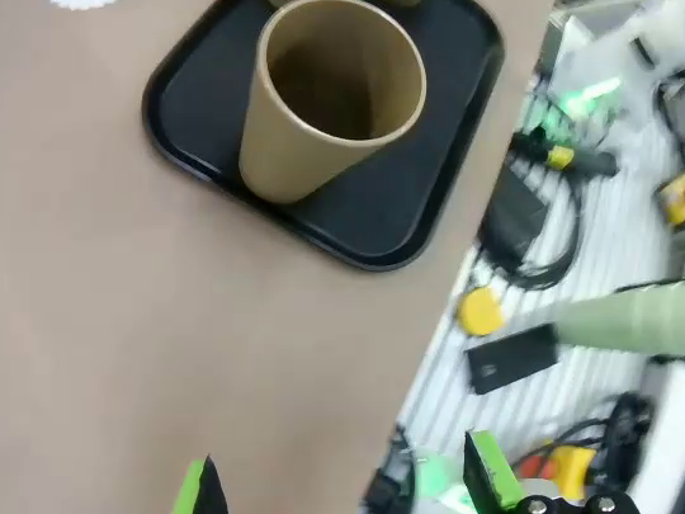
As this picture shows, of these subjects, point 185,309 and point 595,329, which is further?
point 595,329

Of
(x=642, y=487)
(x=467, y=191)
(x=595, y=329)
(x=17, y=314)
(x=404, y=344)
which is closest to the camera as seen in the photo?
(x=17, y=314)

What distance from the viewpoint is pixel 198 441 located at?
314 millimetres

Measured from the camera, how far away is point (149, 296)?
0.31 m

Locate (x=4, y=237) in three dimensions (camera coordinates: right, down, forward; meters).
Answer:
(-0.248, -0.017, 0.273)

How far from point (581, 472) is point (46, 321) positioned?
640mm

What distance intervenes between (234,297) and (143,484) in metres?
0.16

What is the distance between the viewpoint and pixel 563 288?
2.121 ft

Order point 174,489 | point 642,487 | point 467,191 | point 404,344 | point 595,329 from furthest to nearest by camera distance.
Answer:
point 642,487 > point 595,329 > point 467,191 > point 404,344 > point 174,489

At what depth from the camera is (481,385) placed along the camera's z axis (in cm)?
55.9

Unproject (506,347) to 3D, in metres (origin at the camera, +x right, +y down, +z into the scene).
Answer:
(0.218, 0.118, 0.576)

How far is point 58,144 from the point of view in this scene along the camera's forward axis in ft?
0.96

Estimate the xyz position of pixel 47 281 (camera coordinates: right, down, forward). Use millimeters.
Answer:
(-213, 15, 285)

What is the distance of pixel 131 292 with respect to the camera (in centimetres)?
30.7

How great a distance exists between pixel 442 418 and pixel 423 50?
428mm

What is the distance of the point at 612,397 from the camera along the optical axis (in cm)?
66.8

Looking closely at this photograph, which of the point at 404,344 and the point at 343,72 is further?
the point at 404,344

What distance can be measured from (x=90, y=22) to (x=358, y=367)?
14.26 inches

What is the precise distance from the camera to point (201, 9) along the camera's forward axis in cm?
33.9

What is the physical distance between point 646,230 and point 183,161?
0.82 meters

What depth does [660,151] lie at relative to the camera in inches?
31.49

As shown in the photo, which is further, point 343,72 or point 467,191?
point 467,191

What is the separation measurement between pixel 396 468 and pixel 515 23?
0.54 metres
